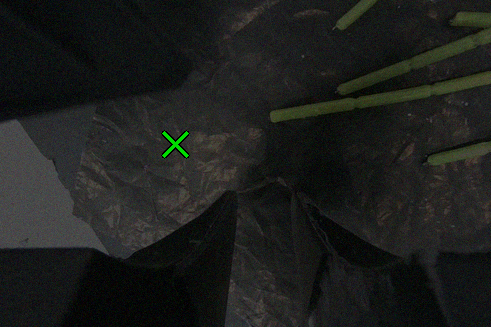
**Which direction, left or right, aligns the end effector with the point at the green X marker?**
left

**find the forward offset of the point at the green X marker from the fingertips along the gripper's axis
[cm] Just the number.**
2.9

